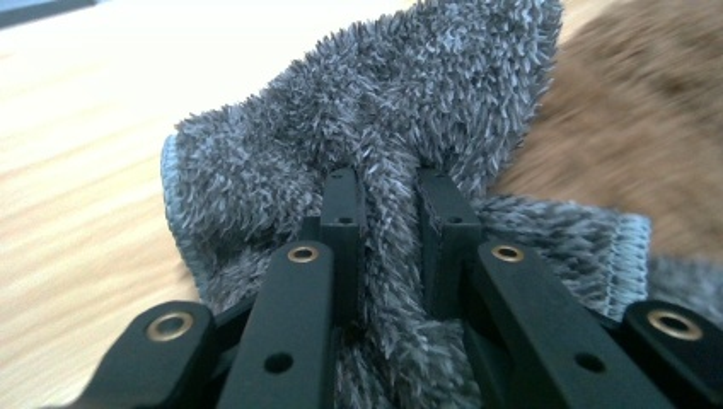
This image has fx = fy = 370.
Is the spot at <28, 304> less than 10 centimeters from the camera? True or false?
False.
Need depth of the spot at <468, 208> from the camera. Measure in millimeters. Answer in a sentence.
From the lens, the spot at <468, 208> is about 87 millimeters away.
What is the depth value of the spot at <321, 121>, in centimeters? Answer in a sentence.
Along the camera's viewing axis, the spot at <321, 121> is 12.1 centimeters out.
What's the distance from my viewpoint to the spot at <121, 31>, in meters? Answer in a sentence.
The spot at <121, 31> lies at roughly 0.313 meters from the camera.
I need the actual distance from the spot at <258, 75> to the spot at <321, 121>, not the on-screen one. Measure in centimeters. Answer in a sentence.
The actual distance between the spot at <258, 75> and the spot at <321, 121> is close to 19.4 centimeters.
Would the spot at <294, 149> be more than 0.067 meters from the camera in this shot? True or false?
True.
